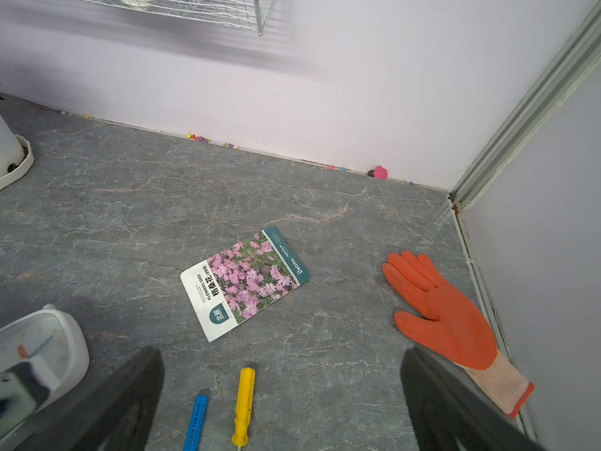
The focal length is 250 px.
Operator: Find out if the spot at (74, 401) is farther than 0.5 metres from the camera
Robot: no
Operator: Which of the spot at (311, 306) and the spot at (182, 153) is at the greater distance from the camera? Tell me briefly.
Robot: It would be the spot at (182, 153).
Operator: Depth check: is the spot at (179, 330) in front of the spot at (293, 215) from the camera's point of view?
Robot: yes
Operator: What is the distance between the camera and the spot at (152, 153), in m? Tell me briefly.
Robot: I'd say 0.528 metres.
